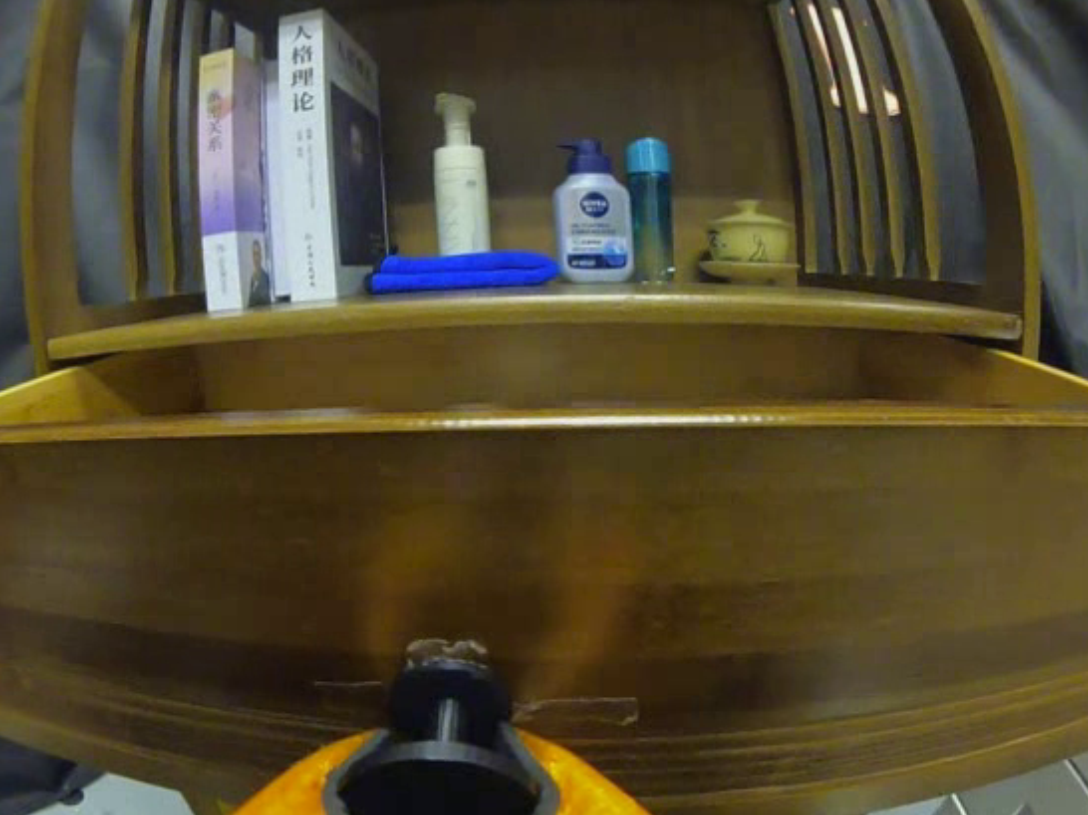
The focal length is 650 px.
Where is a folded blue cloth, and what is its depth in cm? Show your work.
Pixel: (461, 271)
Opposite edges: (369, 276), (558, 266)
Apparent size = √((558 − 369)² + (276 − 266)²) = 189 px
Actual size ≈ 13.9 cm
Distance = focal length × actual size / apparent size = 650 × 13.9 / 189 = 47.8 cm
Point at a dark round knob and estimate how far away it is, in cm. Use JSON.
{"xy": [445, 774], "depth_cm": 11.4}
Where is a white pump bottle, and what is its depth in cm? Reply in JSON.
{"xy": [461, 178], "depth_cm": 47.6}
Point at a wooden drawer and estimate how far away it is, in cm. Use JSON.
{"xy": [544, 576], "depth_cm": 14.8}
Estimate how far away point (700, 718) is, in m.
0.16
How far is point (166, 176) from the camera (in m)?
0.42
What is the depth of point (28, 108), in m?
0.26
